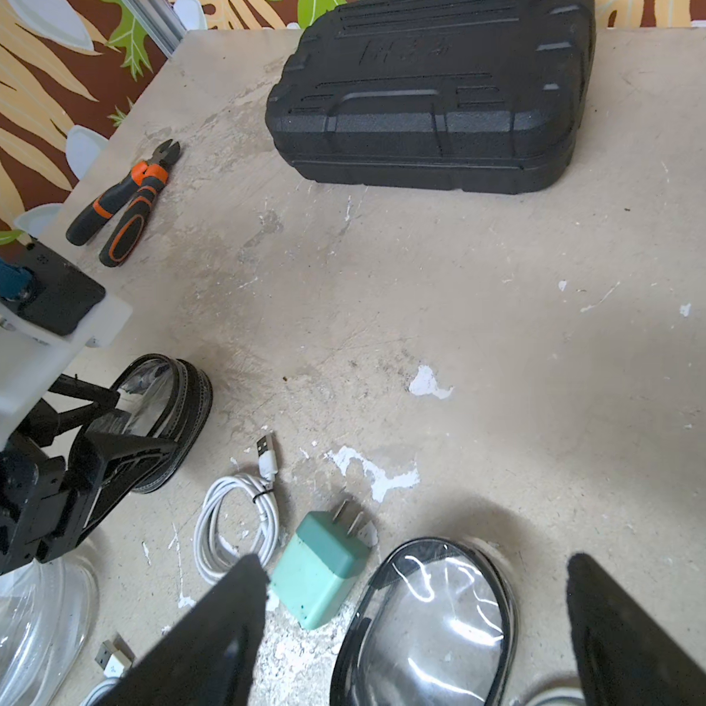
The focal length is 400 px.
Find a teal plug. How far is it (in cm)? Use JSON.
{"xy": [323, 560], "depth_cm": 22.6}
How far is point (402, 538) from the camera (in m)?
0.24
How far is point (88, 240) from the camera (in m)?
0.46
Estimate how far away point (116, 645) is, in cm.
27.7
